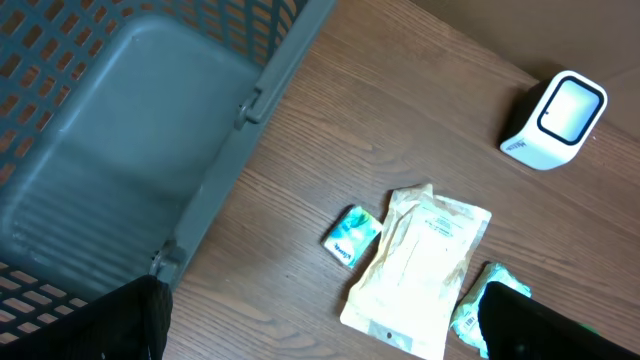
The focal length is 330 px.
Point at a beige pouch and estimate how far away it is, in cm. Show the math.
Position in the image: (403, 295)
Edge pixels: (378, 250), (460, 286)
Span in the image = sqrt((460 - 378)**2 + (286 - 250)**2) = 90 px
Actual span ~ 12.4 cm
Distance from the camera = focal length * actual span / span in the image = 330 * 12.4 / 90 = 45.5 cm
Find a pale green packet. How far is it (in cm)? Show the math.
Position in the image: (356, 230)
Edge pixels: (336, 257), (369, 214)
Span in the image = sqrt((369 - 336)**2 + (257 - 214)**2) = 54 px
Actual span ~ 7.3 cm
Distance from the camera = focal length * actual span / span in the image = 330 * 7.3 / 54 = 44.6 cm
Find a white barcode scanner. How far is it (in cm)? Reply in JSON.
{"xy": [561, 108], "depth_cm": 45.7}
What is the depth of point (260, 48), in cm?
40.0
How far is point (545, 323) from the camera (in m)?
0.07
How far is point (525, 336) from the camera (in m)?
0.07
